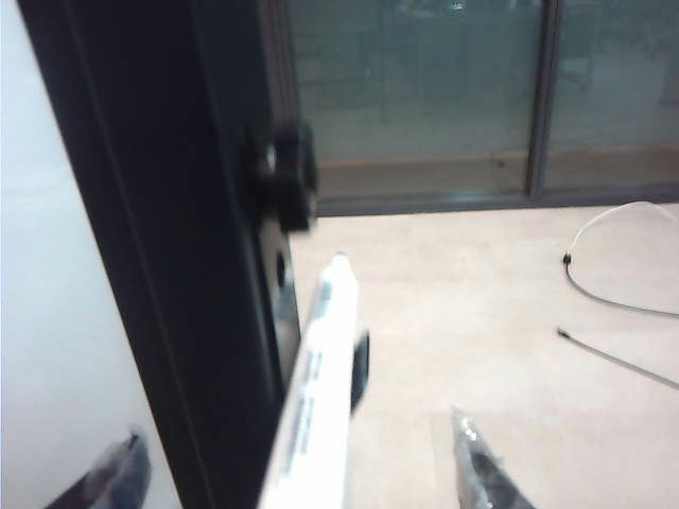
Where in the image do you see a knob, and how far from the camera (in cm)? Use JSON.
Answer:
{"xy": [292, 180], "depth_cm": 8.8}

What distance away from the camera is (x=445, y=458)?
1.067 m

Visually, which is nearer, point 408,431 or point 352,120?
point 408,431

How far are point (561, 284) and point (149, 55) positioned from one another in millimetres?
1764

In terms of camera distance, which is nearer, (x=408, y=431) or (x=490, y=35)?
(x=408, y=431)

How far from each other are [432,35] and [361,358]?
6.426 feet

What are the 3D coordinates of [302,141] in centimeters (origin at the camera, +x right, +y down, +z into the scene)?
(-0.8, -2.1, 9.0)

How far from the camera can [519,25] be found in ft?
5.988

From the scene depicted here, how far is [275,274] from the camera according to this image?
0.339 ft

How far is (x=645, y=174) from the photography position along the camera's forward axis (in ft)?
6.736

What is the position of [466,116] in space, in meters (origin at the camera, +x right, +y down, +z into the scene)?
(0.496, -0.563, 1.989)

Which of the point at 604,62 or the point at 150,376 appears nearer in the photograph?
the point at 150,376

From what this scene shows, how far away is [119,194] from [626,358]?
58.78 inches

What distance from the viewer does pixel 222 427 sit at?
10.7 centimetres

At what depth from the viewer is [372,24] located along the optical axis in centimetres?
183.7

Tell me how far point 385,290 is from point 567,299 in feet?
1.939

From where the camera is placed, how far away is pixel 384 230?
2.094 meters

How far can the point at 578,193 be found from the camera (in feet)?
6.932

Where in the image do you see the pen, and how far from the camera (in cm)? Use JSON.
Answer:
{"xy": [319, 362], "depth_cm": 11.2}
